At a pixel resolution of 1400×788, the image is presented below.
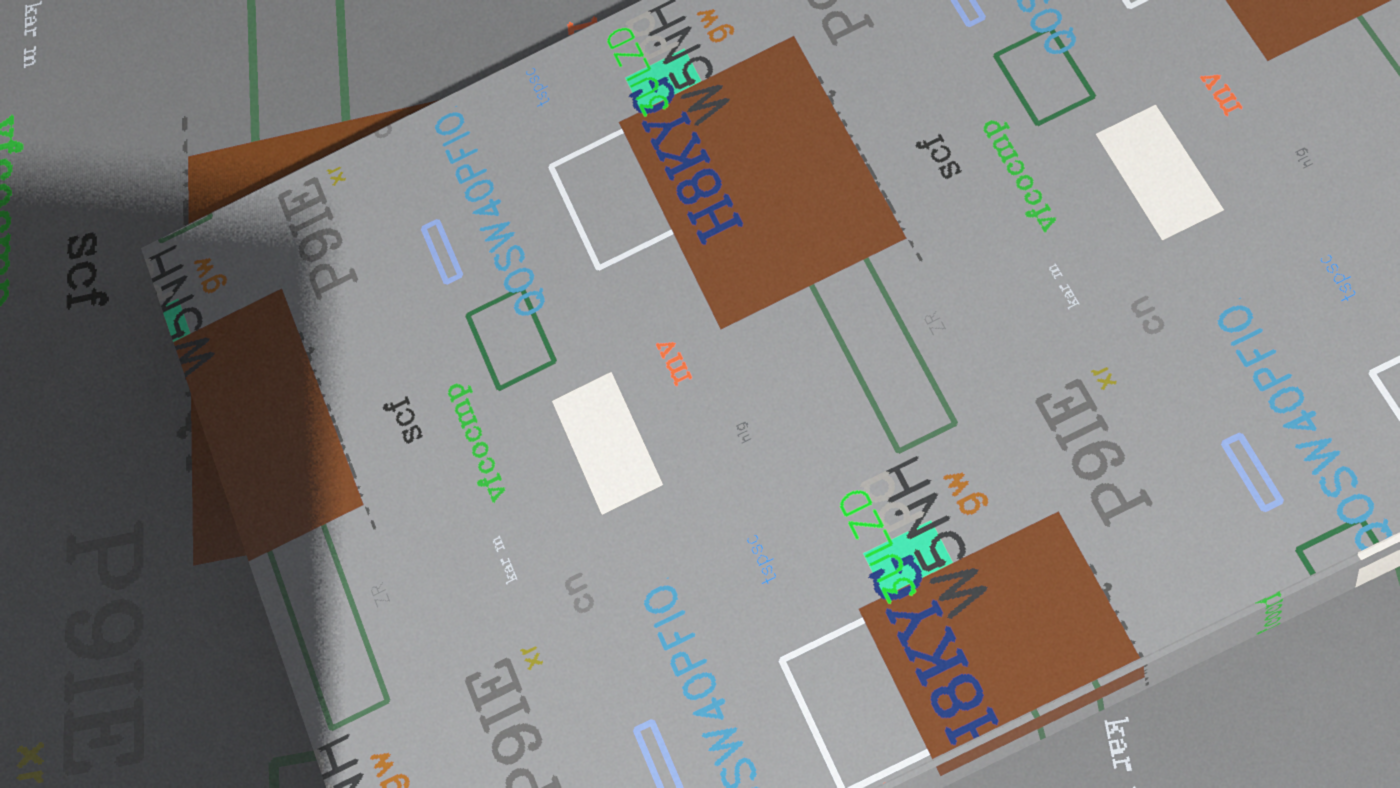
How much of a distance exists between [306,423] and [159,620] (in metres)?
0.05

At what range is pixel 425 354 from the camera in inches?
14.78

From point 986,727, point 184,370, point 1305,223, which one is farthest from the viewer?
point 184,370

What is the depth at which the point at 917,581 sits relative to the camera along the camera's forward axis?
0.34 metres

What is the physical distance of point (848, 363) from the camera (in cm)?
35.7

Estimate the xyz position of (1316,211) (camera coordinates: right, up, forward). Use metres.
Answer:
(0.102, 0.030, 0.350)

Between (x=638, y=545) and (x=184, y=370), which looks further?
(x=184, y=370)

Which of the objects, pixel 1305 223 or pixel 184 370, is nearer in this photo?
pixel 1305 223

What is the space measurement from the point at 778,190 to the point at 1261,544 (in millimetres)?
105

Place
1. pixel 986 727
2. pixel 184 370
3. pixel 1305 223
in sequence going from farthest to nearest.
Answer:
pixel 184 370 → pixel 1305 223 → pixel 986 727

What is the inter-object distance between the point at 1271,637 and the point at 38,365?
23.6 cm

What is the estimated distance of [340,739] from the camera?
1.146ft

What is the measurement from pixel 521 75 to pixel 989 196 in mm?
93

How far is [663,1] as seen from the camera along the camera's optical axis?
39.5cm

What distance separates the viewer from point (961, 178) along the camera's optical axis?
36.6 cm

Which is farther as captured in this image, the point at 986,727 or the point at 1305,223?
the point at 1305,223

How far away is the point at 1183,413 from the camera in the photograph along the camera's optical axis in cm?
34.1

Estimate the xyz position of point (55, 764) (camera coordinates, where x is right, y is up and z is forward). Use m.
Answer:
(-0.115, -0.066, 0.375)

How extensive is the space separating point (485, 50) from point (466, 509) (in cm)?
10.4

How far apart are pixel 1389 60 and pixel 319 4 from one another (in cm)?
21.0

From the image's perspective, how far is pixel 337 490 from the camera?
36.8 cm

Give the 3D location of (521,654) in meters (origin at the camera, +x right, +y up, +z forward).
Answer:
(-0.030, -0.043, 0.349)

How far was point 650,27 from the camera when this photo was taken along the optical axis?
39.3 cm
